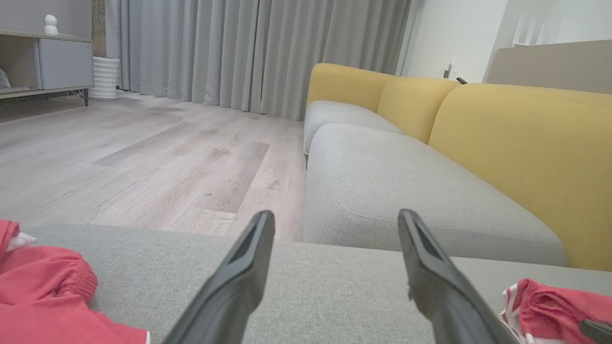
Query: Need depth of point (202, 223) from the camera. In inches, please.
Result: 44.2
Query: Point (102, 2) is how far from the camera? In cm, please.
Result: 271.7
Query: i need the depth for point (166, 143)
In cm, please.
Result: 197.4
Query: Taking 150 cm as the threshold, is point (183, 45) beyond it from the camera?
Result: yes
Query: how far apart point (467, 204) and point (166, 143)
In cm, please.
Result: 179.3
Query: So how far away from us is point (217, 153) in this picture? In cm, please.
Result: 193.2
